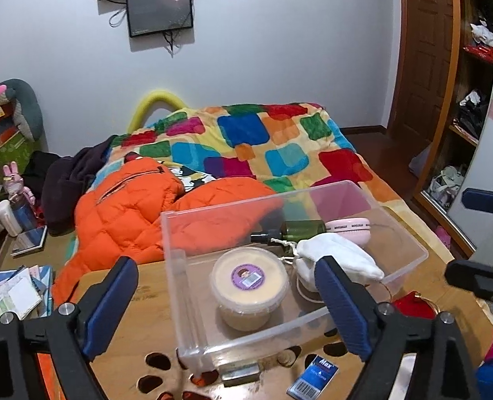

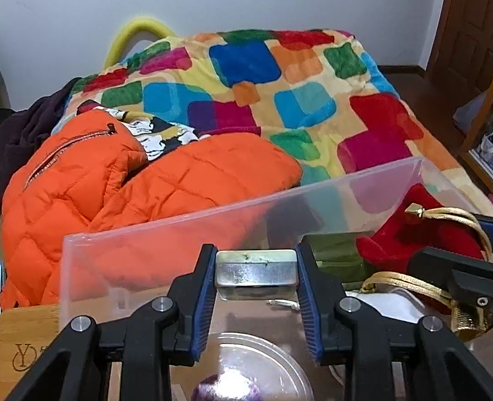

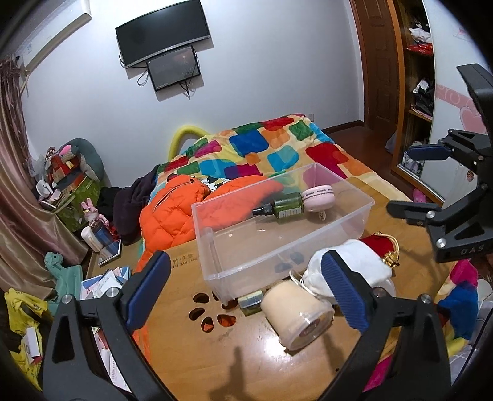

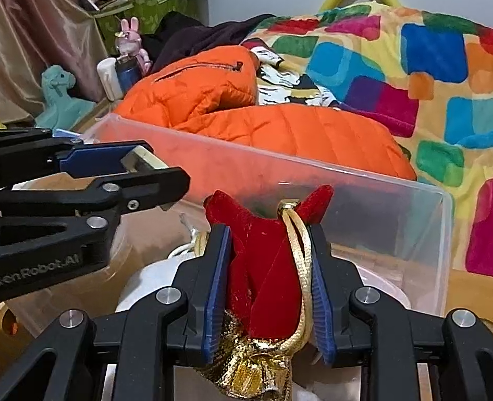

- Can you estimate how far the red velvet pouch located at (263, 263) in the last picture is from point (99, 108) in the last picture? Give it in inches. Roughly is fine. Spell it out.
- forty-five inches
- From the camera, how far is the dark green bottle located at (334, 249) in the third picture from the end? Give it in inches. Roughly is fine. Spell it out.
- seven inches
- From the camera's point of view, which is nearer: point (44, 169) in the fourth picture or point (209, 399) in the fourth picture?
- point (209, 399) in the fourth picture
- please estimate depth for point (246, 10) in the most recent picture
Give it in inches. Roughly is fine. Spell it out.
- sixty-two inches
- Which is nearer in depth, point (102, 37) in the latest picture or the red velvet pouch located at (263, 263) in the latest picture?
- the red velvet pouch located at (263, 263) in the latest picture
